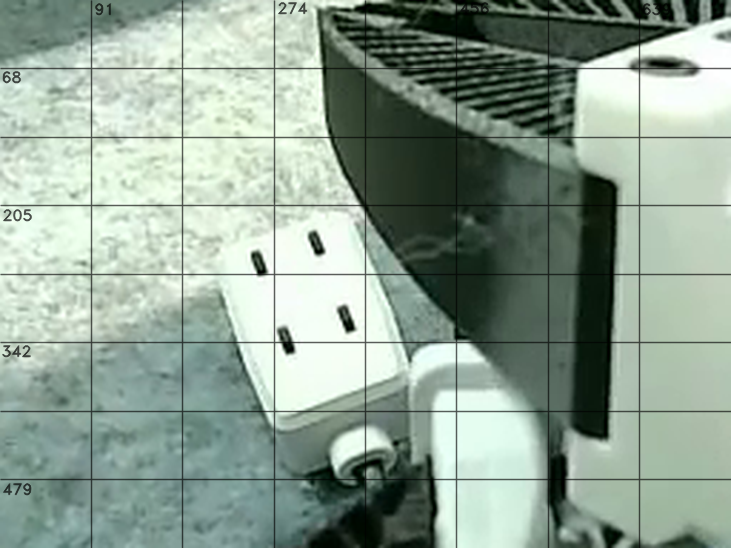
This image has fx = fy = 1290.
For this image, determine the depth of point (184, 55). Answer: 41.9 cm
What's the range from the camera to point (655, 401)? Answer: 10.7 cm
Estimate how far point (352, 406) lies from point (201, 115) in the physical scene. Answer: 13.9 cm
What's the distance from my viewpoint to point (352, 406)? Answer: 28.6 cm
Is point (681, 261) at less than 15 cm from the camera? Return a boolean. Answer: true
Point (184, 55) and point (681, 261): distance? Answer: 33.5 cm
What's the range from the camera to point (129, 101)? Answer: 39.3 cm
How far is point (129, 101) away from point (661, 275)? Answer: 30.9 cm
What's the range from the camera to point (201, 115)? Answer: 39.3 cm
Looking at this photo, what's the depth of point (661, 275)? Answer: 10.2 cm
